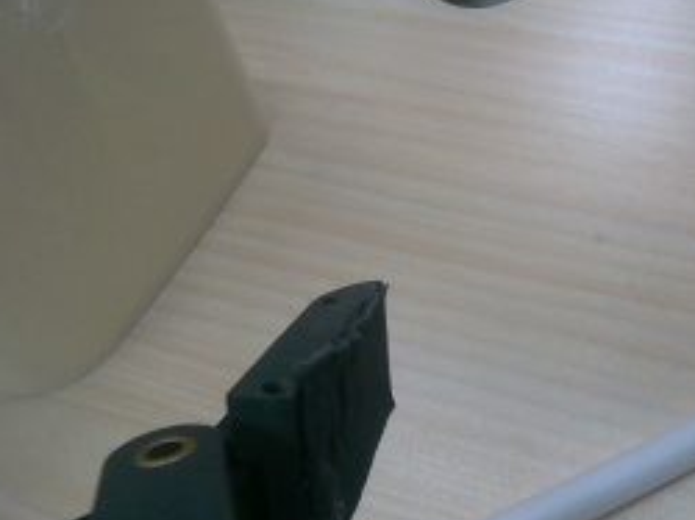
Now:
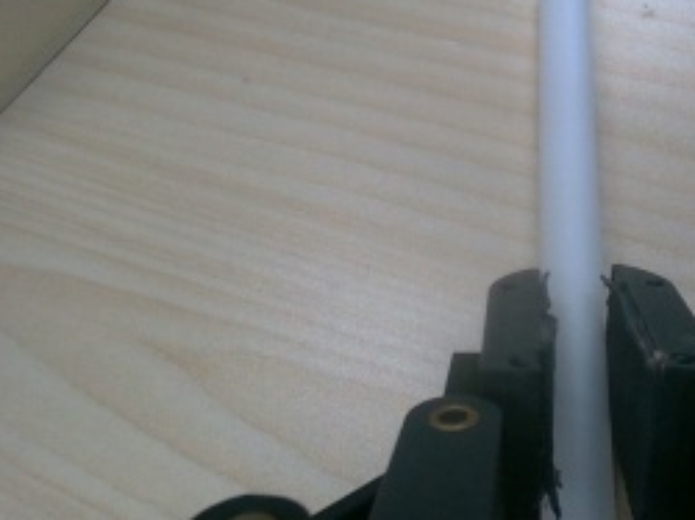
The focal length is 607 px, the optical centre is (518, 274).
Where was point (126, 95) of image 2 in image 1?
[221, 315]
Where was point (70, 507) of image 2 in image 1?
out of view
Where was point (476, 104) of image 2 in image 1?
[480, 314]
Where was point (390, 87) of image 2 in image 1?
[417, 303]
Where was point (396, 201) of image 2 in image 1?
[427, 394]
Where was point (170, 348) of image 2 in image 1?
hidden
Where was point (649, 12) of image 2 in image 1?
[600, 236]
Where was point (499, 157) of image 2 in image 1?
[498, 356]
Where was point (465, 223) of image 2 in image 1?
[477, 409]
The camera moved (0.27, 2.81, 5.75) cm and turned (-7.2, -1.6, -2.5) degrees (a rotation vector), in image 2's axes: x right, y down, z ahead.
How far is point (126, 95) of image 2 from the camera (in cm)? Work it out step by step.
In image 1: (221, 315)
Lens distortion: small
With the camera's turn undone = (221, 315) rotated by (7.2, 1.6, 2.5) degrees = (242, 226)
Disparity in y = 226 - 95 = 131 px
Pixels from centre = 226 - 274 = -48 px
Depth = (focal length · move down - pixels from centre · move ahead) / disparity = (607 · 2.81 - (-48) · 5.75) / 131 = (1705.67 - (-276)) / 131 = 1981.67 / 131 = 15.1 cm
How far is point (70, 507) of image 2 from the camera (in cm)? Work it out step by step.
In image 1: out of view, so can't triangulate
Depth by eye ≈ 10.8 cm
